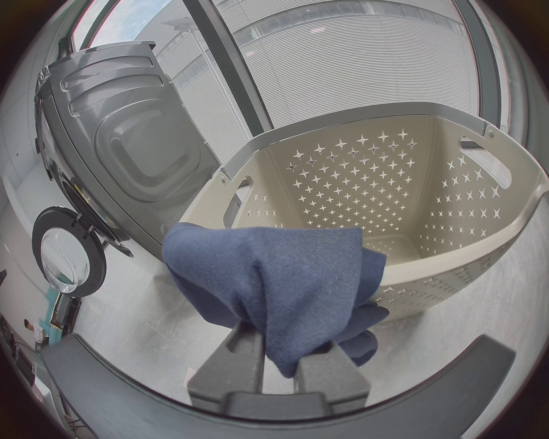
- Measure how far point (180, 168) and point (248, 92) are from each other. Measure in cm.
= 47
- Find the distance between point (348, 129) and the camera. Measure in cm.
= 21
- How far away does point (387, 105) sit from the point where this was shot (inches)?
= 7
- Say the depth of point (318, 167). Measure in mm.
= 268
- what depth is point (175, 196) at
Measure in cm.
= 35
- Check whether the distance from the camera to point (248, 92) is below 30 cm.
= No
